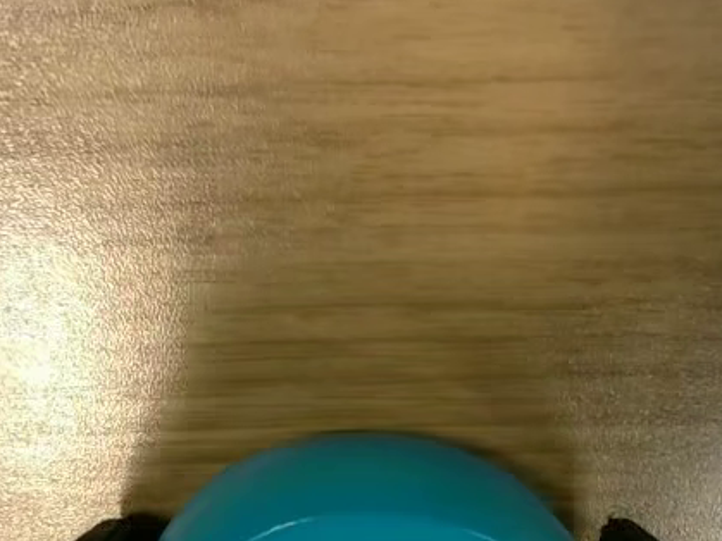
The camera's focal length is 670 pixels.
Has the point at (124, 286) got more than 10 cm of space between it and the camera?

No

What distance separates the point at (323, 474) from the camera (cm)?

7.7

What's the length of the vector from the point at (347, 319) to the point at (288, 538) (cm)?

2.8

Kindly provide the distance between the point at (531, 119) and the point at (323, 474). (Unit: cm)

4.9

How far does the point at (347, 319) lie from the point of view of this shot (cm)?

8.7

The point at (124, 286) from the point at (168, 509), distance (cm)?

3.3

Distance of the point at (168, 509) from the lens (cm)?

9.4

